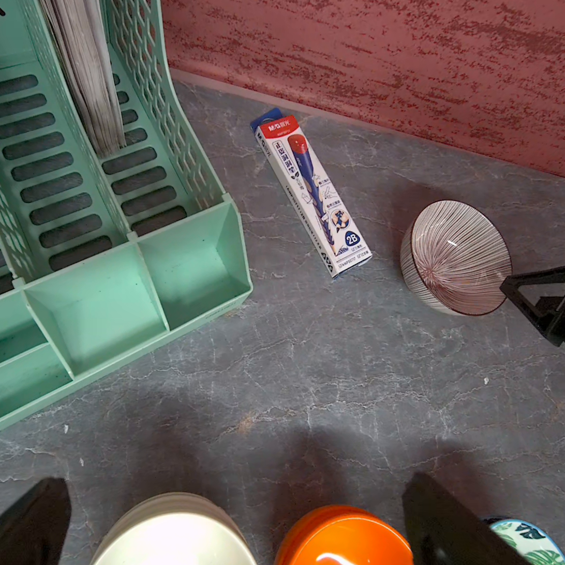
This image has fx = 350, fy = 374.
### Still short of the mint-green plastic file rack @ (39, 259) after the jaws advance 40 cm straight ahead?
No

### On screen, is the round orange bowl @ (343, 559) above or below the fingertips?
Below

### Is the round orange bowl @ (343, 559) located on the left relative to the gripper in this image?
No

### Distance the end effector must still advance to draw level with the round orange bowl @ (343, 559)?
9.4 cm

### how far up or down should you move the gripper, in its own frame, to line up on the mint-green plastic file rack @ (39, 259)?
2.9 cm down

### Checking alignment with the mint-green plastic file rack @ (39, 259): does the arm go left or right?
Left

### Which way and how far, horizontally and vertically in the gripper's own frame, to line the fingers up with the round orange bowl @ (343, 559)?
8.5 cm right; 20.9 cm down

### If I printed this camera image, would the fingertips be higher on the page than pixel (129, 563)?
Yes

